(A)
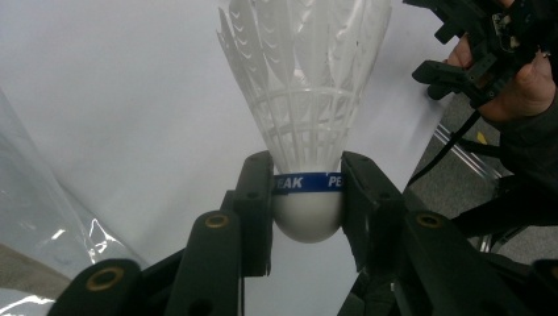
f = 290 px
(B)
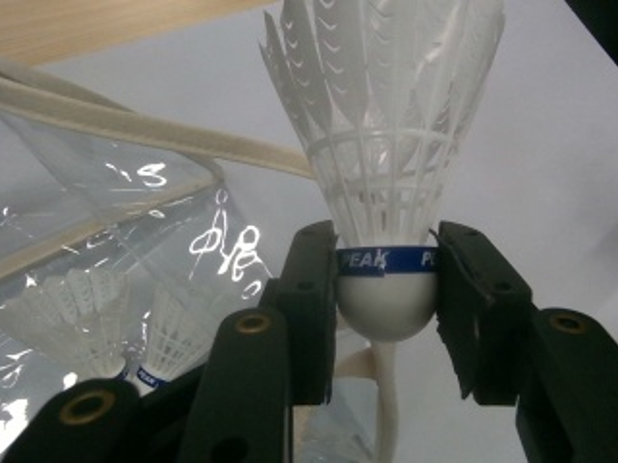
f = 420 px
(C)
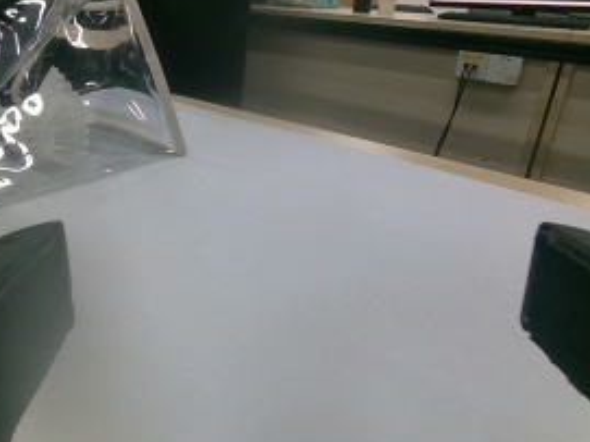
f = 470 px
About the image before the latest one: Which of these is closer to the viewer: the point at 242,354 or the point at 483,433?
The point at 242,354.
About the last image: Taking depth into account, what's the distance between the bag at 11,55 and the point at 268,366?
Around 11.2 in.
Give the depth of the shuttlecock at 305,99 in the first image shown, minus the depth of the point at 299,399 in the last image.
-4.4 in.
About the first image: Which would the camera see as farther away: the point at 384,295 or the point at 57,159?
The point at 384,295.
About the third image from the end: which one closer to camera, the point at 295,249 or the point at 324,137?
The point at 324,137.
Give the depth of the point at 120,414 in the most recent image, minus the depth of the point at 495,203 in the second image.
-8.3 in.
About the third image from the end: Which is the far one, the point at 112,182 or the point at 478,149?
The point at 478,149.
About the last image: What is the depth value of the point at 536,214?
Around 15.1 in.
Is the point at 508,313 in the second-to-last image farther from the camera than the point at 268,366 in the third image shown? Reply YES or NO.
NO.
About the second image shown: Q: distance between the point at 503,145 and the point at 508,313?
Around 15.5 in.
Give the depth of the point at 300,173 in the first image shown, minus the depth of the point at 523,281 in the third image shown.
-8.0 in.
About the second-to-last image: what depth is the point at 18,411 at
Around 10.7 in.
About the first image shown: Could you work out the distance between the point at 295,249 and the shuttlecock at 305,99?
Around 8.3 in.
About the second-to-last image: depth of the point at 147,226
Around 12.4 in.
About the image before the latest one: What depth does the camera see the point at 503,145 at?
Around 16.3 in.
